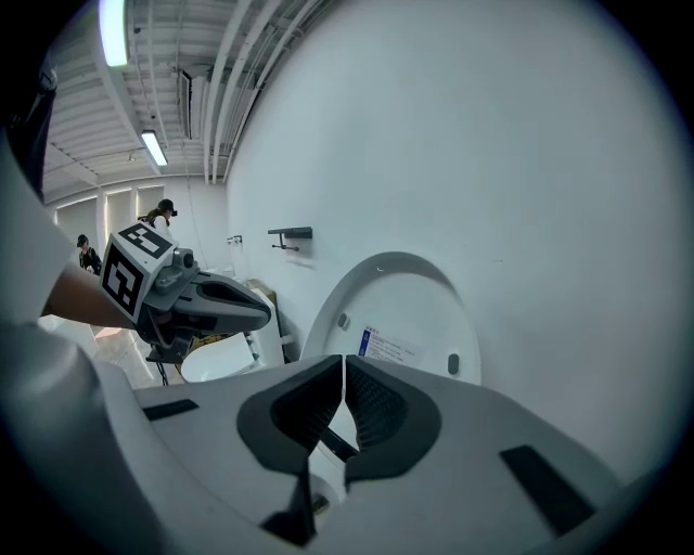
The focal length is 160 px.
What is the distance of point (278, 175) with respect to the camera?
0.873 m

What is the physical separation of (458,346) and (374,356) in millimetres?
187

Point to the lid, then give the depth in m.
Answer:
(403, 315), 0.318 m

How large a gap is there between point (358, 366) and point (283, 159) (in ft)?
3.485

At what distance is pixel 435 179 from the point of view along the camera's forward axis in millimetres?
300

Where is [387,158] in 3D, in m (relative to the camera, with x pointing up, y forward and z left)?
(0.300, 0.372, -0.115)

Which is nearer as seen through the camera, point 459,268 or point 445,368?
point 445,368

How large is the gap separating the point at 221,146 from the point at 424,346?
348.3 centimetres

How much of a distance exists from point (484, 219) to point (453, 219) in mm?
60

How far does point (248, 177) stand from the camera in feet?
4.774

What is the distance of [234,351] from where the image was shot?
821 millimetres

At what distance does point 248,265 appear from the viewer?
182.2 cm

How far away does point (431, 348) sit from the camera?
272 mm

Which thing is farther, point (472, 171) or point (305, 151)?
point (305, 151)

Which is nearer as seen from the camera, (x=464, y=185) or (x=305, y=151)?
(x=464, y=185)

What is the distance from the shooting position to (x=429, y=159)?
0.297m

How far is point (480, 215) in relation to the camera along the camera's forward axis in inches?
9.83

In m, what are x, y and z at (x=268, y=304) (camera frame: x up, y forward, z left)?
(-0.163, 0.803, 0.394)
